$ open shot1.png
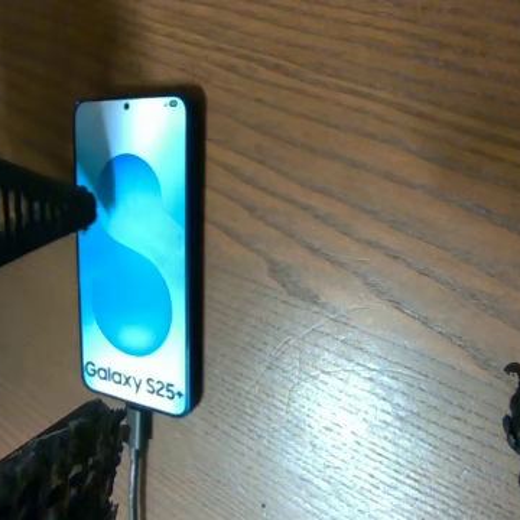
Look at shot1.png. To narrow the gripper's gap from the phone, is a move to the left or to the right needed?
Left
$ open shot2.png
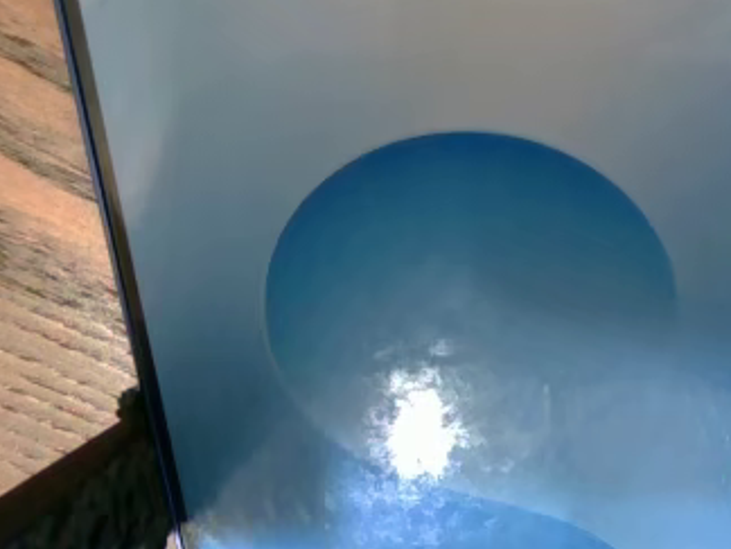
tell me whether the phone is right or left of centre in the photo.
Right
